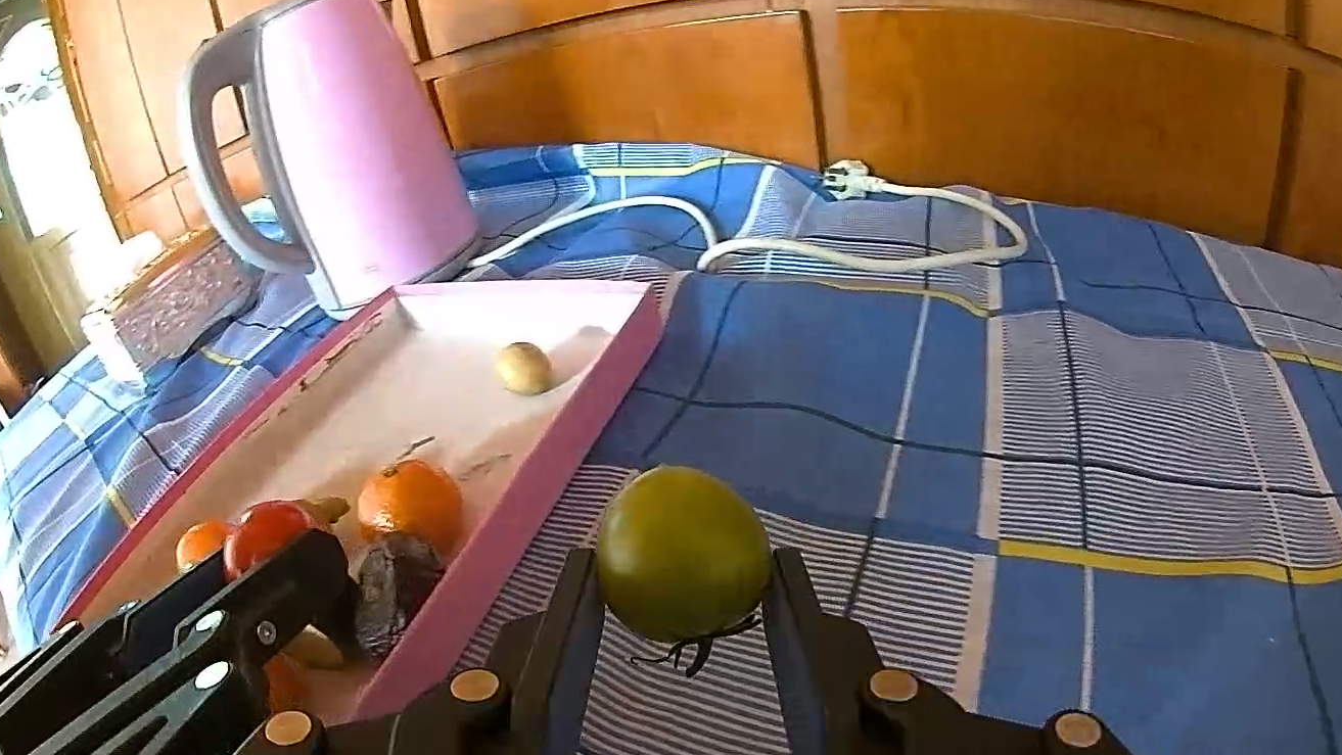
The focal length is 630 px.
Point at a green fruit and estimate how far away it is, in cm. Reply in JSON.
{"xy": [686, 558], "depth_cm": 10.5}
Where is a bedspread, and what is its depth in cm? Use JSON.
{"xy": [1192, 488], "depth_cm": 18.8}
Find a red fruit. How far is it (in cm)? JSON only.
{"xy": [266, 525], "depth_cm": 13.4}
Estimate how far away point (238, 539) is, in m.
0.13
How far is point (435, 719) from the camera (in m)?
0.07
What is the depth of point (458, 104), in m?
0.55
